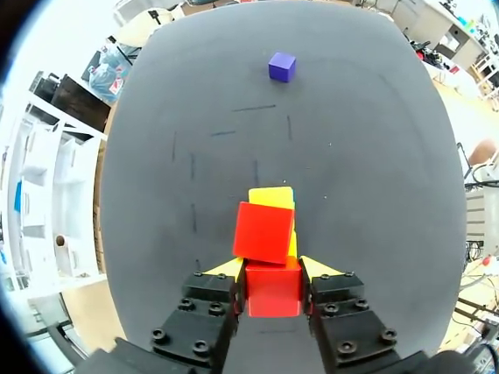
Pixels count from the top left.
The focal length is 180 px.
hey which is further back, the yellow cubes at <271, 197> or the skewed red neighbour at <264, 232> the yellow cubes
